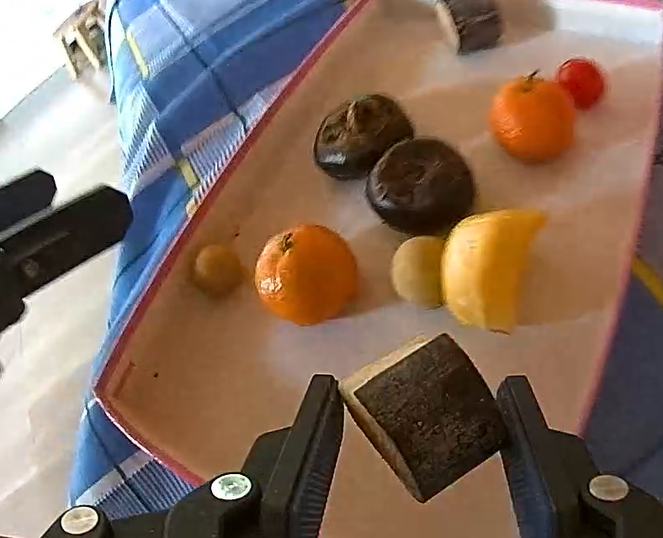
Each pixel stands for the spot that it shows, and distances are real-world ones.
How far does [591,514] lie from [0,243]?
146mm

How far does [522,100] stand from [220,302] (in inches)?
6.53

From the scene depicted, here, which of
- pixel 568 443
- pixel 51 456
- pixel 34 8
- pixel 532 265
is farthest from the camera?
pixel 34 8

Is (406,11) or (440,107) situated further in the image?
(406,11)

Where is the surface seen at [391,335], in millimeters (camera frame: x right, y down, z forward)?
(24, 27, 204)

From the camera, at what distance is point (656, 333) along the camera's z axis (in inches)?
6.47

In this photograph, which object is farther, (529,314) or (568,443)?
(529,314)

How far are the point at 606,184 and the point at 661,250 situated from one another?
0.130 ft

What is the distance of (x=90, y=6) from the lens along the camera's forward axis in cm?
171.1

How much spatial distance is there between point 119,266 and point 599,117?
0.962 ft

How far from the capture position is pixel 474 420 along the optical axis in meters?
0.096

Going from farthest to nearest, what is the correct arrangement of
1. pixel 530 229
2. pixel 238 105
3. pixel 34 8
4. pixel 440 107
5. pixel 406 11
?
pixel 34 8 → pixel 238 105 → pixel 406 11 → pixel 440 107 → pixel 530 229

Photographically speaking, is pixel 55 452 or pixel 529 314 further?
pixel 55 452

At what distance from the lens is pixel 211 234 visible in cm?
25.3

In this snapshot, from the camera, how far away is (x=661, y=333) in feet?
0.537

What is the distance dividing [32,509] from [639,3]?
129.7cm

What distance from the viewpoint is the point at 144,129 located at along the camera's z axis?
366 millimetres

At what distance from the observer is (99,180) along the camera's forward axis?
4.603 feet

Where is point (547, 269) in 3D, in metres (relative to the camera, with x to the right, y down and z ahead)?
(0.085, 0.001, 0.192)

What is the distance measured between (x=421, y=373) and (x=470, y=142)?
0.171 metres

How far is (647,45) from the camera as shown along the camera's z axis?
0.223 meters

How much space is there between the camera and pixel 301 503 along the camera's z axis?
0.262 feet

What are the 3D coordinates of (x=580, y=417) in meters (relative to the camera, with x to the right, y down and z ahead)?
(0.072, 0.045, 0.136)
